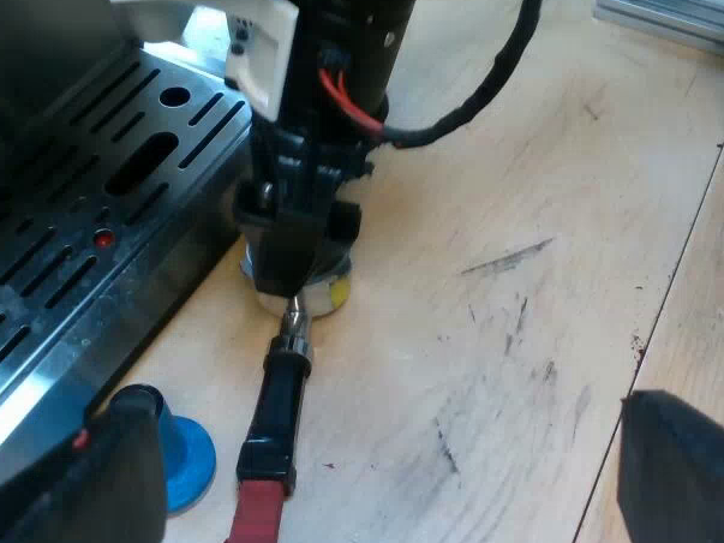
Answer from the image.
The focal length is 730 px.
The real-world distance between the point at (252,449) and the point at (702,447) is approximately 28.1 cm.
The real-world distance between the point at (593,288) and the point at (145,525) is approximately 37.7 cm.
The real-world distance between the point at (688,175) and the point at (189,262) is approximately 33.8 cm.
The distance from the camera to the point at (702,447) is 9.4 cm.
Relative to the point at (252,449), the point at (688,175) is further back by 15.0 cm.
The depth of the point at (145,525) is 10.9 cm.
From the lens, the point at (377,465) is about 37.4 cm away.
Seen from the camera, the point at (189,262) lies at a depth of 41.4 cm.
